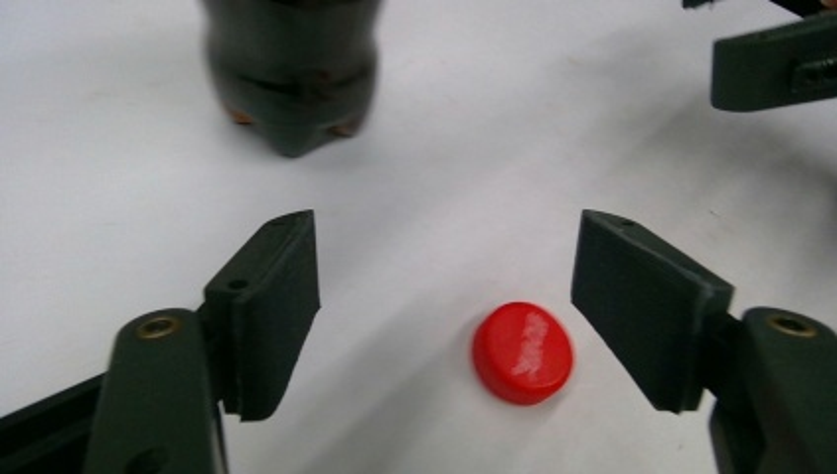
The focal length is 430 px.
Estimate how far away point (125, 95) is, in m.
0.17
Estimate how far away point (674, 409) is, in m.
0.07
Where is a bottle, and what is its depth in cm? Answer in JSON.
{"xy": [291, 52], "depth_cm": 12.8}
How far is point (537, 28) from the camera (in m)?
0.26
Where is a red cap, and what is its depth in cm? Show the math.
Pixel: (522, 352)
Endpoints: (486, 318), (557, 390)
Apparent size = sqrt((557 - 486)**2 + (390 - 318)**2) = 101 px
Real size ~ 2.9 cm
Distance from the camera = focal length * real size / apparent size = 430 * 2.9 / 101 = 12.3 cm
